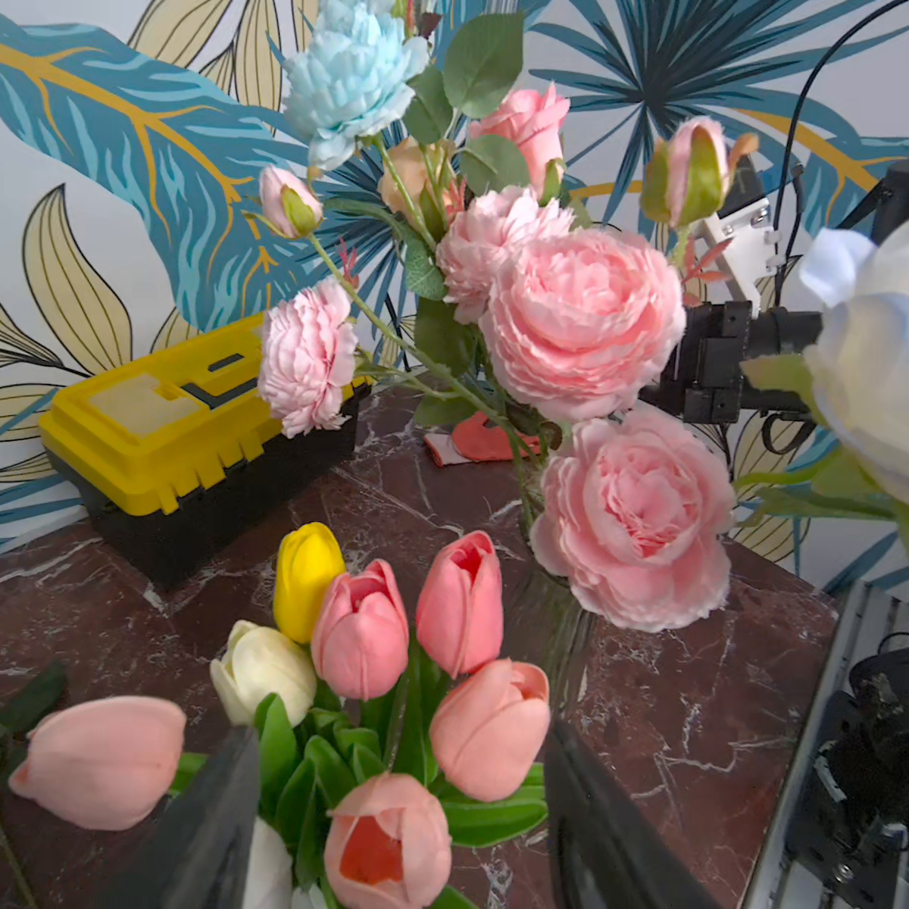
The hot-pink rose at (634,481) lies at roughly 18.7 centimeters from the camera.
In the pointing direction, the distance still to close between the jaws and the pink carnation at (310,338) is 17.6 centimeters.
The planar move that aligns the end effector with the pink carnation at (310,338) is 4.1 centimeters left and 2.4 centimeters up.
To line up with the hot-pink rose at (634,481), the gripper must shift right.
